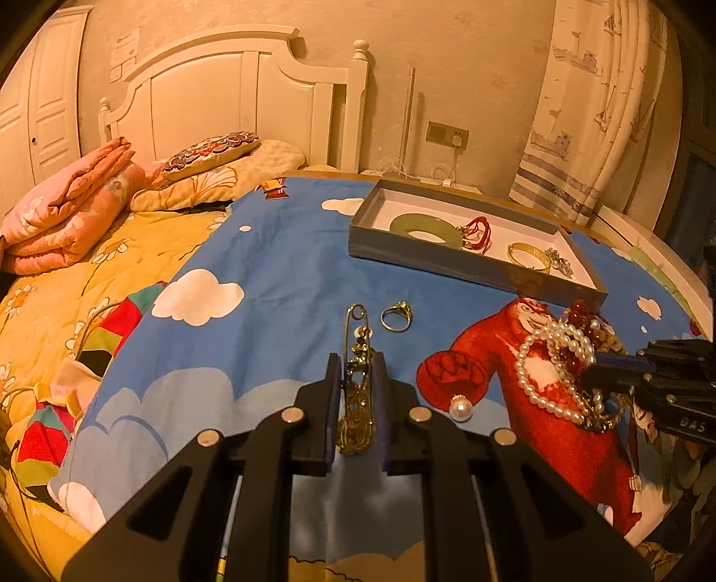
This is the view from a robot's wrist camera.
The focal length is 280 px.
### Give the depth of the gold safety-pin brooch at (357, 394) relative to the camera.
It's roughly 11.7 cm from the lens.

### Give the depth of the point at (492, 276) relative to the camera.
It's roughly 23.3 cm from the lens.

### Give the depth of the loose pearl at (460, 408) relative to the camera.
It's roughly 13.8 cm from the lens.

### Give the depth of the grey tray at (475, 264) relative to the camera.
It's roughly 23.2 cm from the lens.

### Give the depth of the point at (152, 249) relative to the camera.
It's roughly 54.2 cm from the lens.

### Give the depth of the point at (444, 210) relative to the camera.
It's roughly 36.9 cm from the lens.

